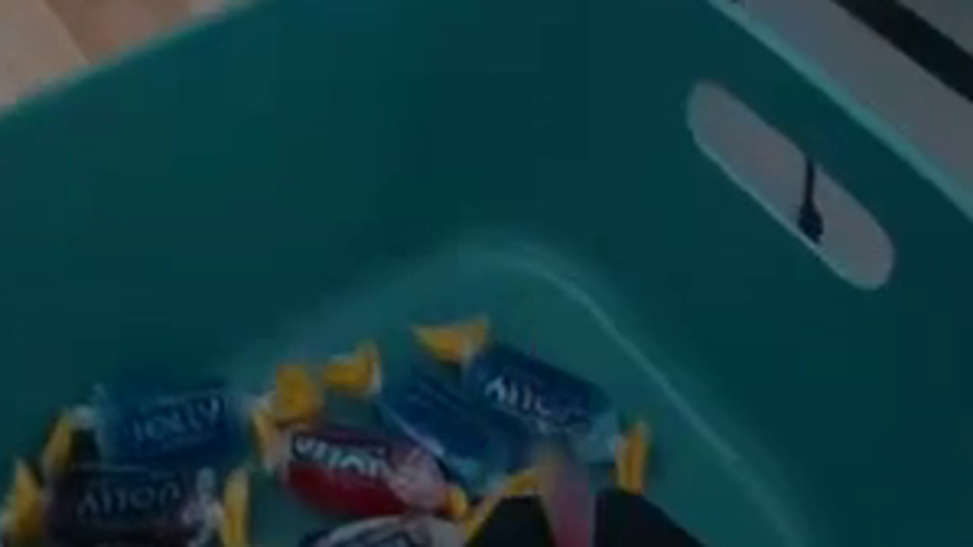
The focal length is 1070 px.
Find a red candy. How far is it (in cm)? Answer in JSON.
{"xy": [362, 476], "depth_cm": 19.9}
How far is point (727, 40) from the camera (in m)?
0.173
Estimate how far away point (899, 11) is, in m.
1.477
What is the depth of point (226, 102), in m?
0.188
